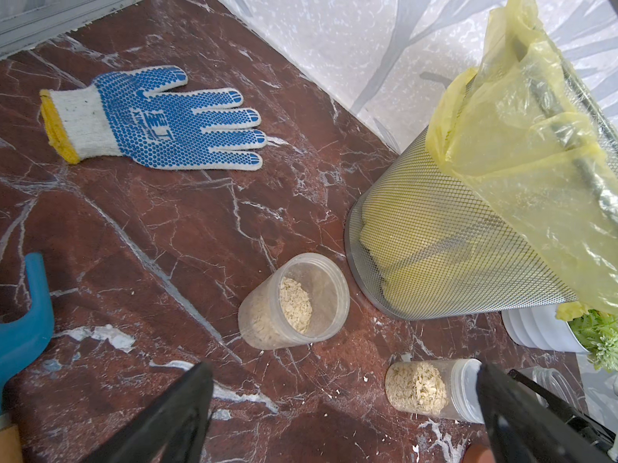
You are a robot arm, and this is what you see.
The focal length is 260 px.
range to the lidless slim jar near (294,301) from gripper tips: 17 cm.
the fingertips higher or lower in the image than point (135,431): Higher.
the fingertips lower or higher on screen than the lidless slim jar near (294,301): Lower.
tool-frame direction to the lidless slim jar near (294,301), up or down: Down.
